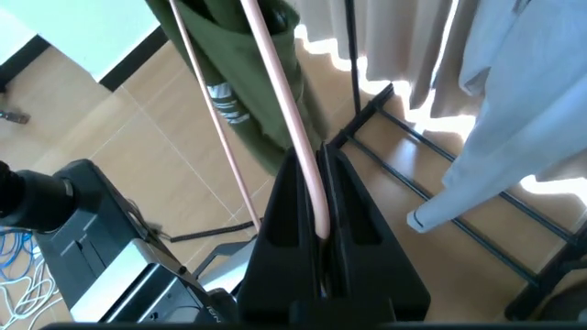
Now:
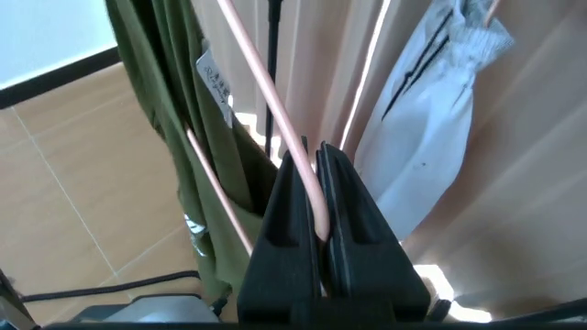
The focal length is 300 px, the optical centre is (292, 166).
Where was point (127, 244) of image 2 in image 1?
[237, 189]
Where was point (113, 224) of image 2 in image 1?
[221, 173]
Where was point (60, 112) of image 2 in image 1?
[156, 80]
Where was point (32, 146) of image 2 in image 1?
[144, 115]
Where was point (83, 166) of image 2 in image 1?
[186, 125]
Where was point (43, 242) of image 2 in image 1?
[173, 195]
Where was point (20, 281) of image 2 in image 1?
[166, 226]
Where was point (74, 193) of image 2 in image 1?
[185, 151]
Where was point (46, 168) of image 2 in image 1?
[159, 132]
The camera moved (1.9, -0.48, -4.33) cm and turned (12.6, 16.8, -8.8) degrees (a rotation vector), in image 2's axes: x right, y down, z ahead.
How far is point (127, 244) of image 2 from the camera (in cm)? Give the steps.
In image 1: (237, 189)
Lens distortion: small
With the camera's turn undone = (237, 189) rotated by (-12.6, -16.8, 8.8) degrees = (124, 247)
Disparity in x = 124 − 127 = -3 px, too small to triangulate
Depth by eye ≈ 107.1 cm
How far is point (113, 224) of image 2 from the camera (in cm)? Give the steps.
In image 1: (221, 173)
Lens distortion: small
With the camera's turn undone = (221, 173) rotated by (-12.6, -16.8, 8.8) degrees = (108, 226)
Disparity in x = 108 − 113 = -5 px, too small to triangulate
Depth by eye ≈ 110.7 cm
